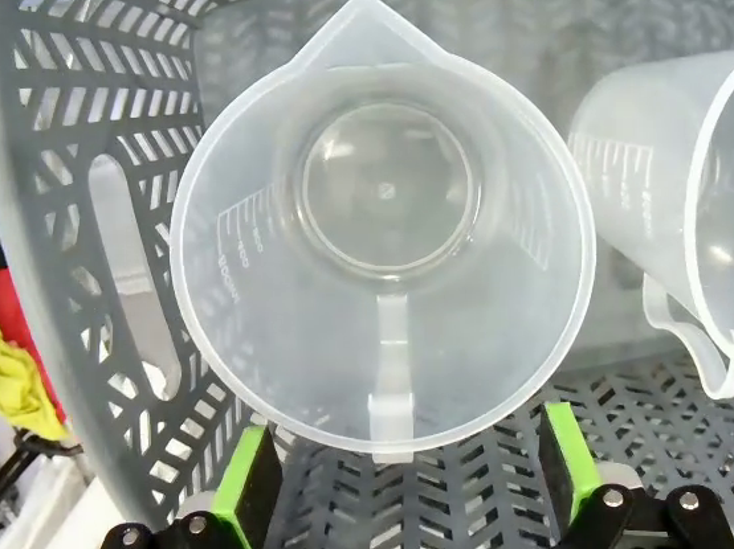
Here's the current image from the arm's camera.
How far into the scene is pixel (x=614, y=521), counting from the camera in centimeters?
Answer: 7.9
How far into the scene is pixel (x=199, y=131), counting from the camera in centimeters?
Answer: 20.0
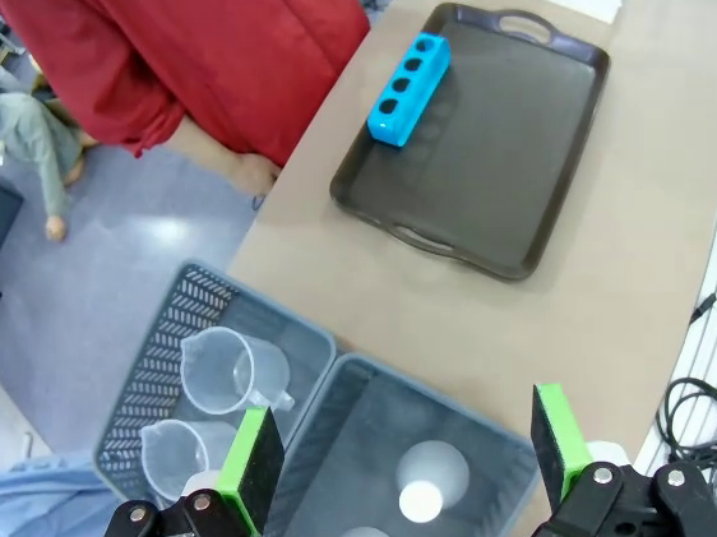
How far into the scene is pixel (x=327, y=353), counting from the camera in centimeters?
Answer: 57.1
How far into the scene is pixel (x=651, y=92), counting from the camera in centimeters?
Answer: 56.2
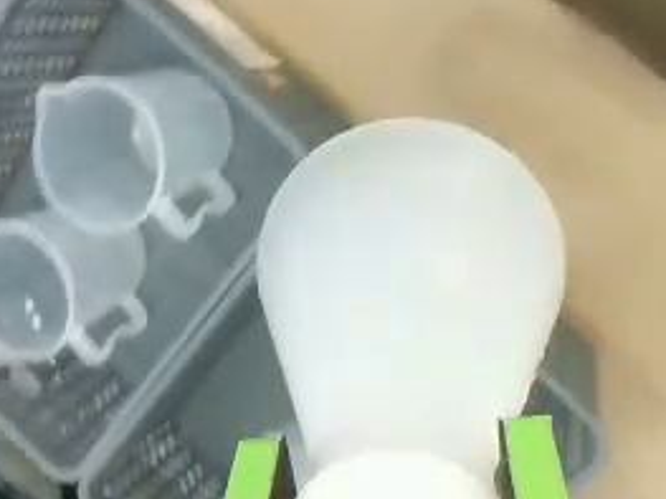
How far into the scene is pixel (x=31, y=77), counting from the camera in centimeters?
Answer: 62.0
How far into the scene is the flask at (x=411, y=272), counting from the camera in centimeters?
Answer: 19.0
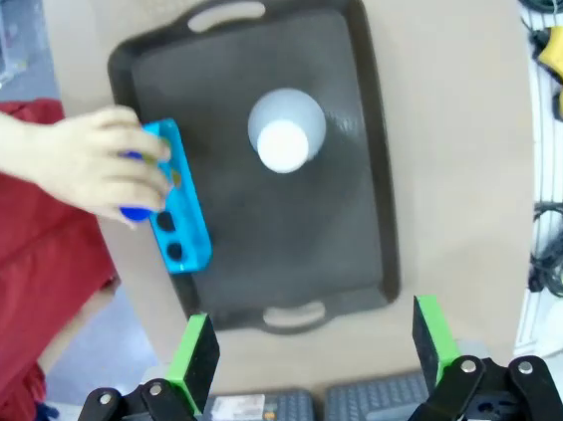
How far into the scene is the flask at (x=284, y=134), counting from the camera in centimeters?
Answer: 26.0
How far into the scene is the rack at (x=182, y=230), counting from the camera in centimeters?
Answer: 38.5
